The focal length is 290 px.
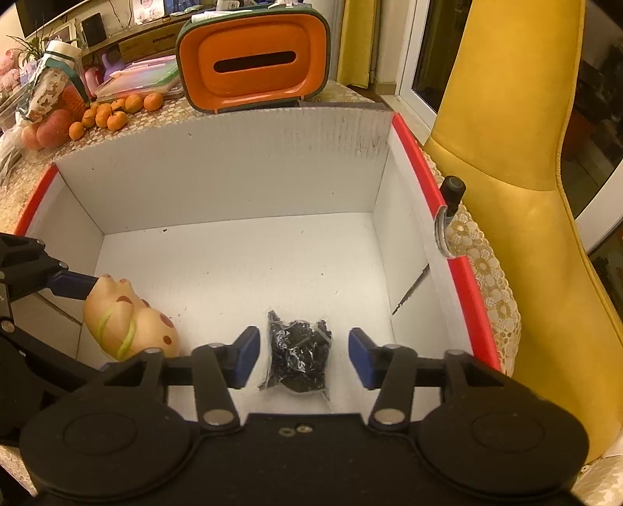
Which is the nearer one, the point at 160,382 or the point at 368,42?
the point at 160,382

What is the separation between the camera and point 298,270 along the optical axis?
233 mm

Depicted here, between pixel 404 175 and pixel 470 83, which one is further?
pixel 470 83

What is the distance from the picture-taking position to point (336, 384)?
189 mm

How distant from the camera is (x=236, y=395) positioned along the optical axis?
0.18m

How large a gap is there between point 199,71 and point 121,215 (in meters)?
0.20

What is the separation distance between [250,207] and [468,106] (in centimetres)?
27.5

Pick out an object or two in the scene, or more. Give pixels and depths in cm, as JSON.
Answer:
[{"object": "box", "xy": [413, 156], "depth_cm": 15.3}, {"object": "black-capped bottle", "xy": [452, 195], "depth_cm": 20.7}, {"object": "black packet", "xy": [298, 352], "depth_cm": 17.6}, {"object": "orange case", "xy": [253, 66], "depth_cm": 29.5}]

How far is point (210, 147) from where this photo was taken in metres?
0.19

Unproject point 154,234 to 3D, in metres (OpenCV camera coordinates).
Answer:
(-0.144, -0.031, 0.251)

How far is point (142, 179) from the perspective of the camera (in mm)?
201

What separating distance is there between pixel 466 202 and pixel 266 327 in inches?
10.99

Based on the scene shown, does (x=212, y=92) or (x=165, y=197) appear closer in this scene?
(x=165, y=197)

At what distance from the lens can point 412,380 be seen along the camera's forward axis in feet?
0.24

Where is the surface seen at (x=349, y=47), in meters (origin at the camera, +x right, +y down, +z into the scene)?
(0.210, -1.054, 1.094)

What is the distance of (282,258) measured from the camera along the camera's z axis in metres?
0.24

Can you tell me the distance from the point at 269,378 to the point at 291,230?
128 millimetres

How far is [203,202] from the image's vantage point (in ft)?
0.77
